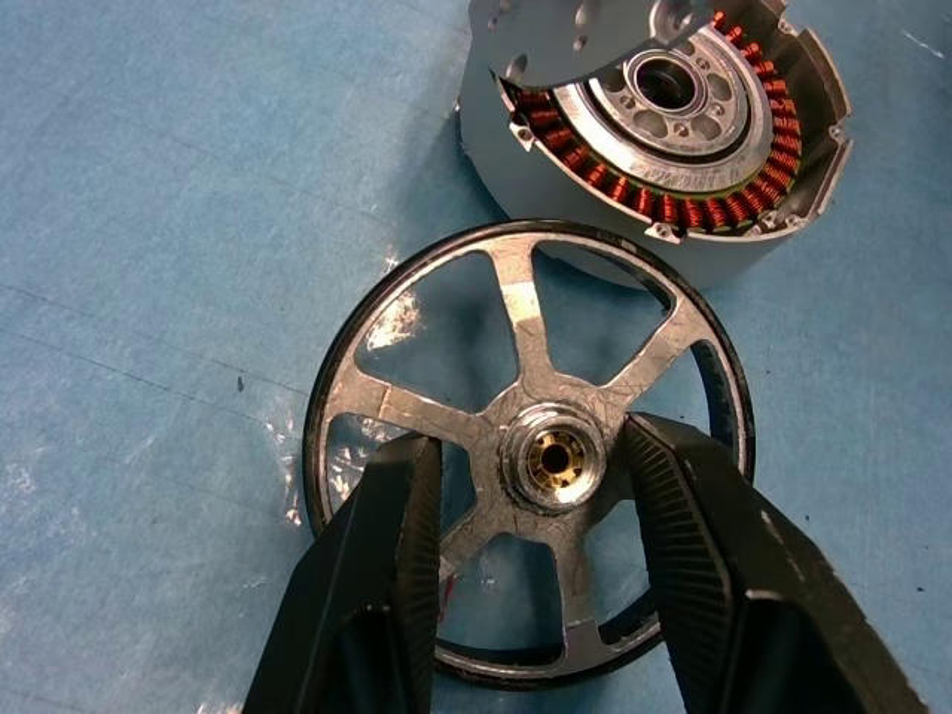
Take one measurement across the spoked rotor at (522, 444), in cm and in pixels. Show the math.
Real span ≈ 7.3 cm
Edges: (443, 583), (636, 247)
Span in the image = √((636 − 443)² + (583 − 247)²) = 387 px
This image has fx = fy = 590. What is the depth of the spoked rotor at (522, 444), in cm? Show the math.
Distance from the camera = focal length × real span / span in the image = 590 × 7.3 / 387 = 11.1 cm
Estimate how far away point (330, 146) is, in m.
0.15
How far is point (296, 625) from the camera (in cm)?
6.4
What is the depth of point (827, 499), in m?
0.15
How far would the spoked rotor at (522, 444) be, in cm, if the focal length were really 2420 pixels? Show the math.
Distance from the camera = focal length × real span / span in the image = 2420 × 7.3 / 387 = 45.6 cm
